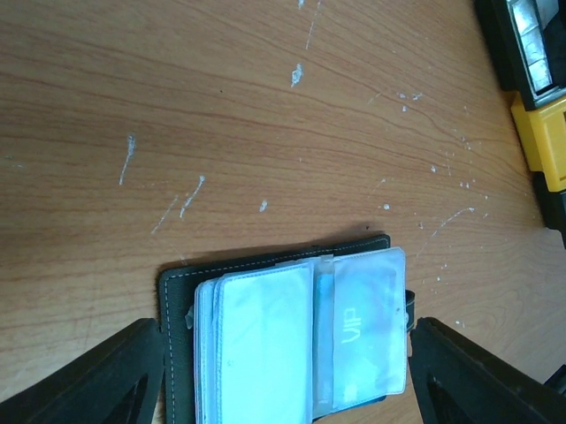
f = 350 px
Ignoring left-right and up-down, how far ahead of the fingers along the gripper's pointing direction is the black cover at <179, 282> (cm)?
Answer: Approx. 4.6 centimeters.
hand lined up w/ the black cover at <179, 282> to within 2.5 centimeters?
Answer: No.
